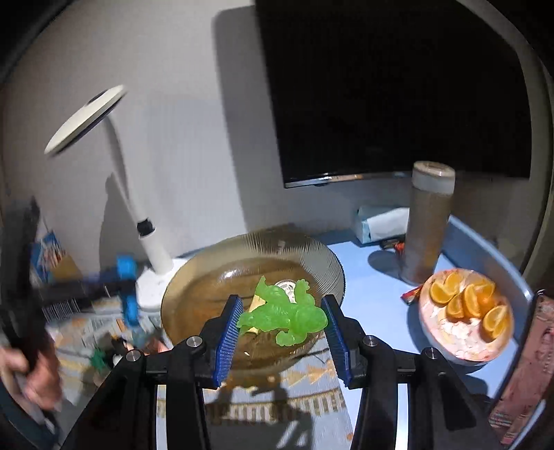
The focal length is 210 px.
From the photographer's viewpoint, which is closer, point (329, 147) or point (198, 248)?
point (329, 147)

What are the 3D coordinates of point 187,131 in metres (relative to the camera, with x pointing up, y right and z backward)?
(0.229, -0.183, -0.355)

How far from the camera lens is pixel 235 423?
0.181m

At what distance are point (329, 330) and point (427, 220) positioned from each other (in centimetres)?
26.3

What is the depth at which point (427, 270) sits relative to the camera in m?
0.294

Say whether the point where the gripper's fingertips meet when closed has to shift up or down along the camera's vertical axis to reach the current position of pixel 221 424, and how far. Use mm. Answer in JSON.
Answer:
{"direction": "down", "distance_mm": 176}

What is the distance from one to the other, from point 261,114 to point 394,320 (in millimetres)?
428

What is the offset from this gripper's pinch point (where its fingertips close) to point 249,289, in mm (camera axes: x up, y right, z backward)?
(-43, -55, -242)

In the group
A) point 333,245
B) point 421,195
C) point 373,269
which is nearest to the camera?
point 421,195

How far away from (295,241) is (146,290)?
13.13 inches

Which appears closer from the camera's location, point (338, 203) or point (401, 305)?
point (401, 305)

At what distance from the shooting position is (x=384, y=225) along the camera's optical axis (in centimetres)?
40.2

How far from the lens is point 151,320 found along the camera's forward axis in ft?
1.107

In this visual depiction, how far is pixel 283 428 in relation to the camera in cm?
17.2

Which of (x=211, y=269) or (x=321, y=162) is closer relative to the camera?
(x=321, y=162)

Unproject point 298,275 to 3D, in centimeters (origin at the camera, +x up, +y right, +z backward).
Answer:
(-5.5, 3.5, -38.2)

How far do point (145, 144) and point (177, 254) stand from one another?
28.1 cm

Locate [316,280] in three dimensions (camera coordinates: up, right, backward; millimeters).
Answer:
(-61, 64, -357)

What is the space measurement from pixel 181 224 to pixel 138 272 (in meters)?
0.191

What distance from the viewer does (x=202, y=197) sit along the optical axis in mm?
434

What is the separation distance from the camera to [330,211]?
1.569 feet

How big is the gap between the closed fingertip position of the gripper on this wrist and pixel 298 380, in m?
0.164

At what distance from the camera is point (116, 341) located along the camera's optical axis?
0.827 feet

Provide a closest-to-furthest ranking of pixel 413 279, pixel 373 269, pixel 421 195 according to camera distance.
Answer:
pixel 421 195, pixel 413 279, pixel 373 269

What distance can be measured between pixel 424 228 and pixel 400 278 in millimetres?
112

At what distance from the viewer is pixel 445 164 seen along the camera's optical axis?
322 mm

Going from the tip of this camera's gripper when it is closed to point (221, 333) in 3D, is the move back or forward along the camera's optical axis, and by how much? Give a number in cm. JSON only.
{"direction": "back", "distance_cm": 4.6}
